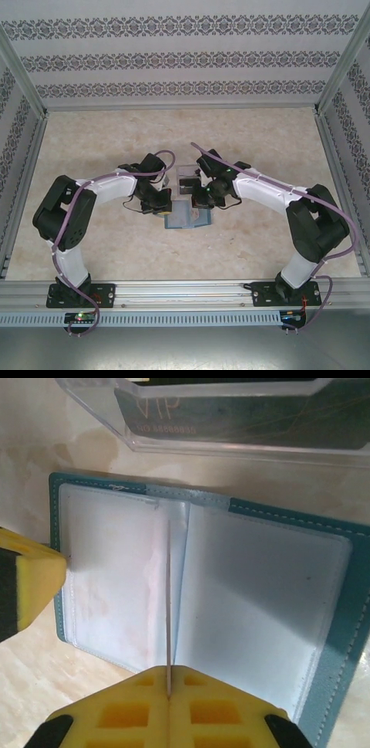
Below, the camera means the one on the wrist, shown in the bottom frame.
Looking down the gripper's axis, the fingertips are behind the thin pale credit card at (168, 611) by 2 in.
